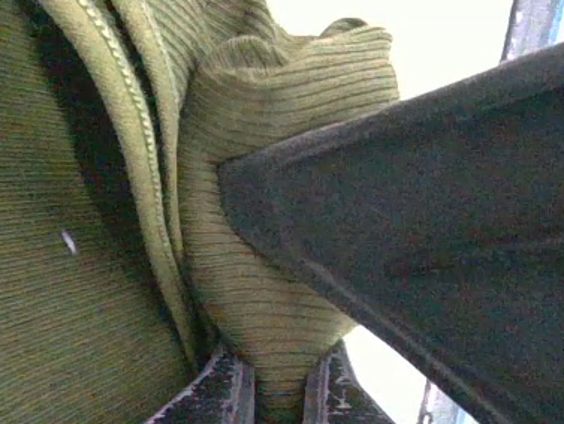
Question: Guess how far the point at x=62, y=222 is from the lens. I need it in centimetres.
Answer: 10.0

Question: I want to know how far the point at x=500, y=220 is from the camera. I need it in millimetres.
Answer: 89

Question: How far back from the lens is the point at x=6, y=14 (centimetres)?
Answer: 8.3

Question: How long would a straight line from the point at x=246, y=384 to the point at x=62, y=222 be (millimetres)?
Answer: 38

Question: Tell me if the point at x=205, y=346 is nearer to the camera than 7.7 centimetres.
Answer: No.

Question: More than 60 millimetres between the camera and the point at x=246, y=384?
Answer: Yes.

